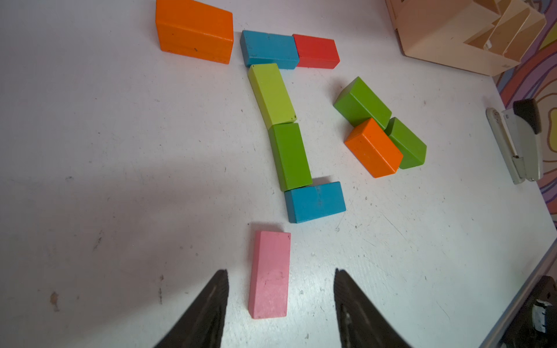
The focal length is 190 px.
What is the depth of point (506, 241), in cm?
33.4
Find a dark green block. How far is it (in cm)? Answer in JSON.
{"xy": [358, 104], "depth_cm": 22.0}
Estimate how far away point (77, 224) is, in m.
0.128
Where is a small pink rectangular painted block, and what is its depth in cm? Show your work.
Position in the image: (267, 302)
Endpoints: (251, 274), (288, 276)
Span in pixels = √((288 − 251)² + (276 − 274)²) = 37 px
Actual span ≈ 3.0 cm
Distance = focal length × actual span / span in pixels = 190 × 3.0 / 37 = 15.4 cm
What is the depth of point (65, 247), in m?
0.124
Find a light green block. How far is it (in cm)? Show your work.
Position in the image: (264, 74)
Endpoints: (260, 64), (282, 123)
Span in pixels = √((282 − 260)² + (123 − 64)²) = 63 px
Actual span ≈ 6.0 cm
Distance = focal length × actual span / span in pixels = 190 × 6.0 / 63 = 18.1 cm
